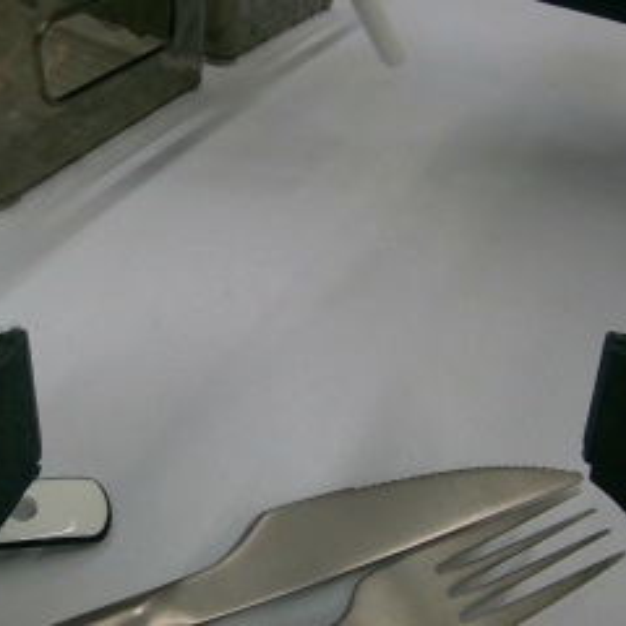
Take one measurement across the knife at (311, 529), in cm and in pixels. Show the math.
Real span ≈ 2.0 cm
Opposite edges: (302, 502), (329, 578)
Span in the image = √((329 − 302)² + (578 − 502)²) = 81 px
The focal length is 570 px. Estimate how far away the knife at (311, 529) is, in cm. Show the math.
Depth = focal length × real span / span in the image = 570 × 2.0 / 81 = 14.1 cm
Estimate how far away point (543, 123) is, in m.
0.329
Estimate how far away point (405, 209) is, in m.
0.253
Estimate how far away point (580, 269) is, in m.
0.238
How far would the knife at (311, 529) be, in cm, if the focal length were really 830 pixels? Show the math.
Depth = focal length × real span / span in the image = 830 × 2.0 / 81 = 20.5 cm
